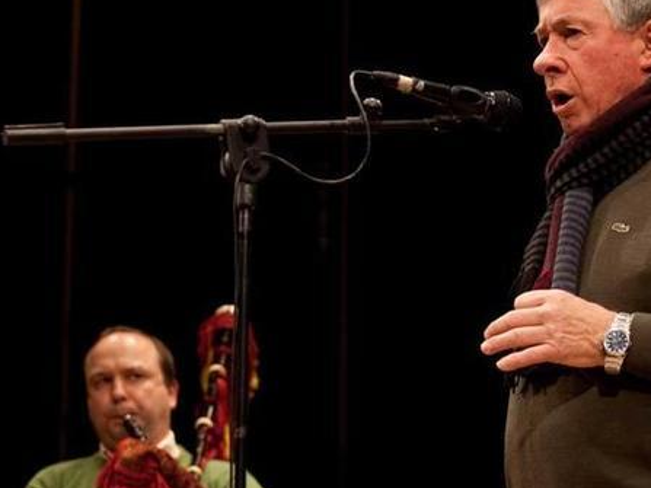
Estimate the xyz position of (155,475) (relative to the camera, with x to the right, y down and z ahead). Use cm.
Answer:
(-37, 50, 687)

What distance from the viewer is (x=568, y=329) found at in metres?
3.99

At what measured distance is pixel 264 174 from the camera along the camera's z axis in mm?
4913

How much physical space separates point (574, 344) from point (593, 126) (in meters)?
0.51

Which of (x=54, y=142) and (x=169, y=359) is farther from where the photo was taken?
(x=169, y=359)

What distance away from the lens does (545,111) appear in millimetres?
9374

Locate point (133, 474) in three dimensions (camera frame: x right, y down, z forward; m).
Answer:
(-0.41, 0.49, 6.82)

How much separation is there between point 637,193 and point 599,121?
149 millimetres

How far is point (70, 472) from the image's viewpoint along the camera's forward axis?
786 centimetres

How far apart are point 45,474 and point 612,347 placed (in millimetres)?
4107

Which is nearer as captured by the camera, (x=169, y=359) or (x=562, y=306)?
(x=562, y=306)

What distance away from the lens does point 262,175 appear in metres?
4.92

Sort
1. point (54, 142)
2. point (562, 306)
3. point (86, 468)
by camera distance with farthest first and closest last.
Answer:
point (86, 468), point (54, 142), point (562, 306)

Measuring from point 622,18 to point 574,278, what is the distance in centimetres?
46

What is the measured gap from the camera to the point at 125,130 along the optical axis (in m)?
5.10

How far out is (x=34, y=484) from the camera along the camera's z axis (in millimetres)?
7825

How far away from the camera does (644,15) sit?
4513 mm

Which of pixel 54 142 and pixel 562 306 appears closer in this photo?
pixel 562 306

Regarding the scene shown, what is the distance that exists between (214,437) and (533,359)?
4.08 meters

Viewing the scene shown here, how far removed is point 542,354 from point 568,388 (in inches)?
6.3

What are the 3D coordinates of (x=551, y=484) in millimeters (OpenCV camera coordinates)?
(291, 310, 4096)

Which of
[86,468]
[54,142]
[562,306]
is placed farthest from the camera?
[86,468]

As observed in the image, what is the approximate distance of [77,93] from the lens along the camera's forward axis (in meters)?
8.96
